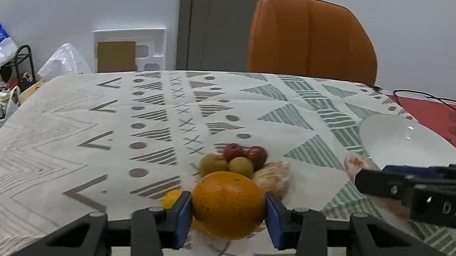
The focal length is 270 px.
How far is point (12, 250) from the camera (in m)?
0.156
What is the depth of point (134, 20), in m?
1.483
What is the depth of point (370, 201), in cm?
26.3
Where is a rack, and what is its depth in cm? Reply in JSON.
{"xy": [24, 51], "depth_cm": 134.0}
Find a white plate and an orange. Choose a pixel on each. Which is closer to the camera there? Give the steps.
White plate: at (391, 138), depth ≈ 35.3 cm
Orange: at (227, 201), depth ≈ 12.9 cm
Comparison: 12.9 < 35.3
Closer: orange
